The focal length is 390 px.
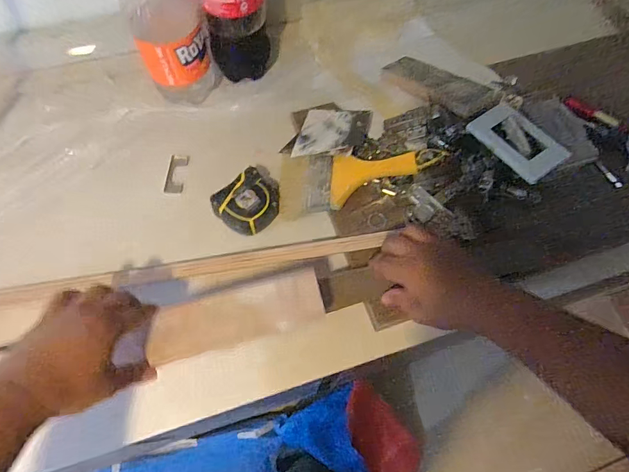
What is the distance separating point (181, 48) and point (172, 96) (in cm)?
9.3

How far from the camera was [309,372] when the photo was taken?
485 mm

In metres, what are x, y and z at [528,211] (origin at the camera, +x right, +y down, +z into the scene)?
(0.291, -0.034, 0.530)

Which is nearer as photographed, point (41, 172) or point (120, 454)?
point (41, 172)

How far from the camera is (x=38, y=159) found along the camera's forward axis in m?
0.565

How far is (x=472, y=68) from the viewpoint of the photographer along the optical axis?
0.734 metres

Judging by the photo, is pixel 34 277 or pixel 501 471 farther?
pixel 501 471

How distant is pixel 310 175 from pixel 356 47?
0.990ft

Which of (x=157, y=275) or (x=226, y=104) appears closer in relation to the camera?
(x=157, y=275)

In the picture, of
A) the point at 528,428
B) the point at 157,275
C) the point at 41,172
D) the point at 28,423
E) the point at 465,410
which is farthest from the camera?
the point at 465,410

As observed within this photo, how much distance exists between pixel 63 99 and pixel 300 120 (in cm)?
36.5

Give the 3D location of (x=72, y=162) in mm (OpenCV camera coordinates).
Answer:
(-350, -106, 572)

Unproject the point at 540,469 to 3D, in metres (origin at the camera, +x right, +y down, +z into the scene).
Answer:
(0.652, 0.672, 1.120)

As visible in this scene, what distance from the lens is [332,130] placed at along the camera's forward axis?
1.814 ft

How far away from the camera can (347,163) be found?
510 millimetres

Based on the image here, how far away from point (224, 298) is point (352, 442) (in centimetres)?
88.7

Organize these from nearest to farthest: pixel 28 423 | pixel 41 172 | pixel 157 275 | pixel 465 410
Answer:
pixel 28 423 < pixel 157 275 < pixel 41 172 < pixel 465 410

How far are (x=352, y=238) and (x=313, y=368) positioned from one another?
0.573 ft

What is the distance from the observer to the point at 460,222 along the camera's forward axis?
20.66 inches

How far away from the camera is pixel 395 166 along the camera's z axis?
1.594 feet

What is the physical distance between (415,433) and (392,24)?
3.741 ft

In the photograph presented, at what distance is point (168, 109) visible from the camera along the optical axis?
0.609 m

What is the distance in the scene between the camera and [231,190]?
0.520m
